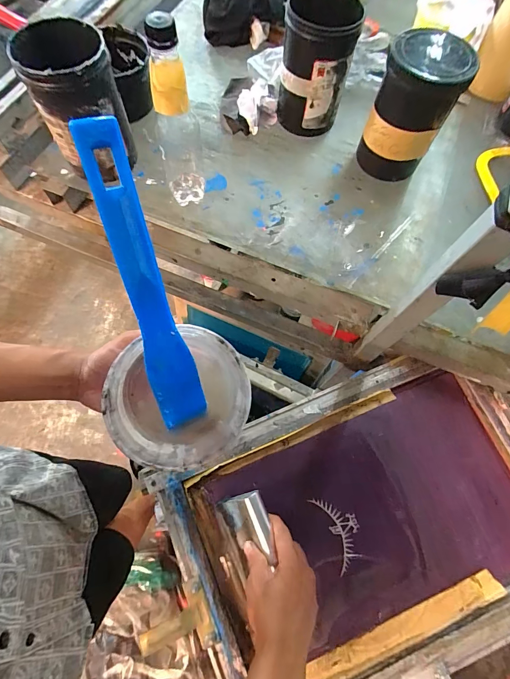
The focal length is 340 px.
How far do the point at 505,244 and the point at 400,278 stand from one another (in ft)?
0.801

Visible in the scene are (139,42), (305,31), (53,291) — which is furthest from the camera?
(53,291)

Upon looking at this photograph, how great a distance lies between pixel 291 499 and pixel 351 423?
0.498 feet

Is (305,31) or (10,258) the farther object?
(10,258)

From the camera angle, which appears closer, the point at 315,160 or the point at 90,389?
the point at 90,389

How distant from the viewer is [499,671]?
3.264ft

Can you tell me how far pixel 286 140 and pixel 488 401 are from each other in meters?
0.552

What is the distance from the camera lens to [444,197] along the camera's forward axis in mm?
547

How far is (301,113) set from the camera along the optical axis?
1.851 ft

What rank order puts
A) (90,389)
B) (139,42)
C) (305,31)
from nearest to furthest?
(90,389), (305,31), (139,42)

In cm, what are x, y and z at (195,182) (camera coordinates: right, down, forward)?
(-9.2, -24.5, 52.6)

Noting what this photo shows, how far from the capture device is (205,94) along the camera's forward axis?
62.7 centimetres

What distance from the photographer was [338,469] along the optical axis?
0.532 metres

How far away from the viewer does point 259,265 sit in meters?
0.549

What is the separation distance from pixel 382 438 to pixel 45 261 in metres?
1.520

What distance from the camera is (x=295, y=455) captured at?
1.776ft

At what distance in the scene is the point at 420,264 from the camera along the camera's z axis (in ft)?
1.693

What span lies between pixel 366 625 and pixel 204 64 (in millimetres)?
989

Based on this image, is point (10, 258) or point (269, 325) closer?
point (269, 325)

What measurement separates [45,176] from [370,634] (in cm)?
84.9

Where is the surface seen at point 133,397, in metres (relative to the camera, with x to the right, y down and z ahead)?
(-0.134, 0.064, 0.370)

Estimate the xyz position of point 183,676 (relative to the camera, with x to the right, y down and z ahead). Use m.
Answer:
(-0.184, 0.867, 0.867)

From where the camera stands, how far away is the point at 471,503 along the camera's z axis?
503mm
